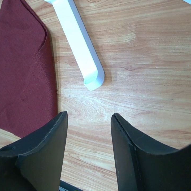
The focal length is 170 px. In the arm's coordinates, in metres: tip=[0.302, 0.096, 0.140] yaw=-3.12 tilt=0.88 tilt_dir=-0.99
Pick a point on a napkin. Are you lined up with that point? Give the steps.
Napkin: pixel (13, 79)
Spot straight below the gripper: (135, 94)
Gap right in the image ~ -0.299 m
Gap up in the image ~ 0.010 m
Image right, in the arm's axes = (cos(yaw), sin(yaw)) = (cos(-3.12), sin(-3.12)) = (-1.000, -0.022)
Image up, in the arm's axes = (-sin(yaw), cos(yaw)) = (0.022, -1.000)
Move = gap right * image right + gap up * image up = -0.299 * (-1.000, -0.022) + 0.010 * (0.022, -1.000) = (0.299, -0.003) m
New position = tip + move = (0.302, 0.096) + (0.299, -0.003) = (0.601, 0.093) m
Length of the move = sqrt(0.299**2 + (-0.003)**2) = 0.299 m
Lined up (within 0.02 m)? 0.299 >= 0.02, so no
